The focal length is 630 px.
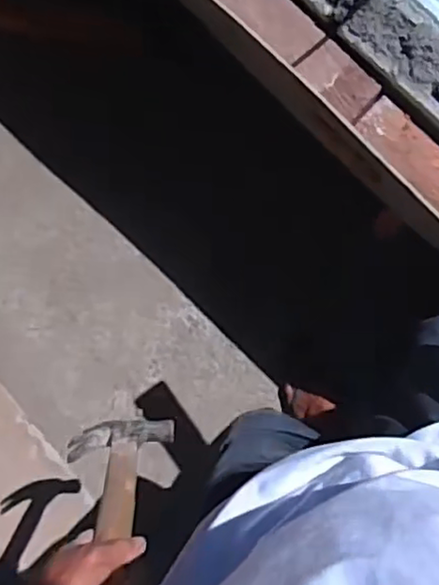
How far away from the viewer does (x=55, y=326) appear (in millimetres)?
1281

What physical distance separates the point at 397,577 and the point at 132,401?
3.488ft

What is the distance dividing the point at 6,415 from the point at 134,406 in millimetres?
243

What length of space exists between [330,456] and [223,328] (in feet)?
2.50

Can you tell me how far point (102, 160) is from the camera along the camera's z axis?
48.03 inches

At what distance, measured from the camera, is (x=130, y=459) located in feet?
2.48

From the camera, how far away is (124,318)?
1.27m

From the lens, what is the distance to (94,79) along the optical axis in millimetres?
1165

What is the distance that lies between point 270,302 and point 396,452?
775 millimetres

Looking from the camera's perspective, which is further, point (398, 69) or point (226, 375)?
point (226, 375)

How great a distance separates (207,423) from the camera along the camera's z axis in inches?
49.88

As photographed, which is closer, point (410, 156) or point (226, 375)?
point (410, 156)

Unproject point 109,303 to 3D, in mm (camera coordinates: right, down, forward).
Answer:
(-205, 15, 1270)

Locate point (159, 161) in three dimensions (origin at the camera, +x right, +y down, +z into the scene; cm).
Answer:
(-11.1, -25.6, 122.6)

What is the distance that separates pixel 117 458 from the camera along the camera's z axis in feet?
2.47

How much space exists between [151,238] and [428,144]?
2.060 feet

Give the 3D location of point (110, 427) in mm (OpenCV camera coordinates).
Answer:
(-126, 160, 816)

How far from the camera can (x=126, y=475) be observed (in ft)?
2.35

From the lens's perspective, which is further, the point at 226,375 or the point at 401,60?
the point at 226,375

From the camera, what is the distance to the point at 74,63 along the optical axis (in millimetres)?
1156

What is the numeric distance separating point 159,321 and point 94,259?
0.17 m
